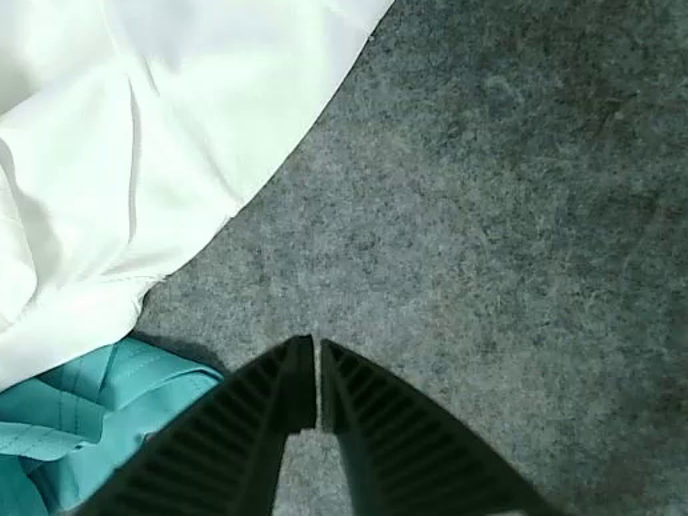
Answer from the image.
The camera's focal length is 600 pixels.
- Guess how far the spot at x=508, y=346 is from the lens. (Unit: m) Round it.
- 0.24 m
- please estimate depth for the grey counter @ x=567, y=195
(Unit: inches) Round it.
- 9 in
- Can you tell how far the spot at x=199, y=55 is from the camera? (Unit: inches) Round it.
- 8 in
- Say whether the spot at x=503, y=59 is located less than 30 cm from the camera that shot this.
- Yes
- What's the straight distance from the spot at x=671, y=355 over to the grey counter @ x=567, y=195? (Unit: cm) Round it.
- 8 cm
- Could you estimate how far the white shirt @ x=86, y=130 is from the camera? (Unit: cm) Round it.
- 21 cm
